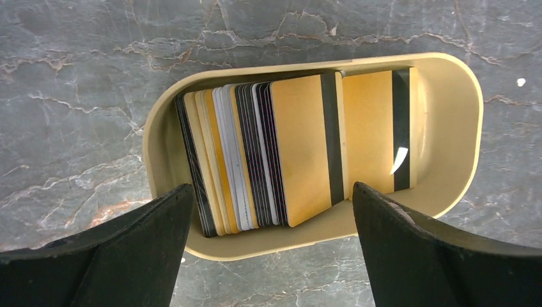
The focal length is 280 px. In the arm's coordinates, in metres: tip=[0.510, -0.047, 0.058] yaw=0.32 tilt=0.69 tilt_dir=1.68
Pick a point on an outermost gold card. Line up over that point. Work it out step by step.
Outermost gold card: pixel (303, 150)
Spot straight below the gripper: (267, 181)
Error right in the picture ≈ 0.021 m
Error up in the picture ≈ 0.018 m
Picture right, in the arm's axes = (cos(yaw), sin(yaw)) = (cos(0.32), sin(0.32)) = (0.949, 0.315)
Picture up, in the arm's axes = (-sin(yaw), cos(yaw)) = (-0.315, 0.949)
Move = error right · picture right + error up · picture up = 0.021 · (0.949, 0.315) + 0.018 · (-0.315, 0.949) = (0.014, 0.024) m
Goal = tip + move = (0.510, -0.047) + (0.014, 0.024) = (0.524, -0.023) m
Length of the move = √(0.014² + 0.024²) = 0.028 m
Lined up already (within 0.02 m)? 0.028 ≥ 0.02, so no
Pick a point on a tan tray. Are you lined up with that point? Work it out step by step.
Tan tray: pixel (470, 128)
Spot straight below the gripper: (267, 181)
Error right in the picture ≈ 0.123 m
Error up in the picture ≈ 0.030 m
Picture right, in the arm's axes = (cos(yaw), sin(yaw)) = (cos(0.32), sin(0.32)) = (0.949, 0.315)
Picture up, in the arm's axes = (-sin(yaw), cos(yaw)) = (-0.315, 0.949)
Move = error right · picture right + error up · picture up = 0.123 · (0.949, 0.315) + 0.030 · (-0.315, 0.949) = (0.107, 0.067) m
Goal = tip + move = (0.510, -0.047) + (0.107, 0.067) = (0.617, 0.020) m
Length of the move = √(0.107² + 0.067²) = 0.126 m
Lined up (within 0.02 m)? 0.126 ≥ 0.02, so no
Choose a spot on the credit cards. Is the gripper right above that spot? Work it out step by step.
Credit cards: pixel (255, 153)
Spot straight below the gripper: (267, 181)
Error right in the picture ≈ -0.007 m
Error up in the picture ≈ 0.017 m
Picture right, in the arm's axes = (cos(yaw), sin(yaw)) = (cos(0.32), sin(0.32)) = (0.949, 0.315)
Picture up, in the arm's axes = (-sin(yaw), cos(yaw)) = (-0.315, 0.949)
Move = error right · picture right + error up · picture up = -0.007 · (0.949, 0.315) + 0.017 · (-0.315, 0.949) = (-0.012, 0.014) m
Goal = tip + move = (0.510, -0.047) + (-0.012, 0.014) = (0.498, -0.033) m
Length of the move = √((-0.012)² + 0.014²) = 0.018 m
Lined up (within 0.02 m)? 0.018 < 0.02, so yes
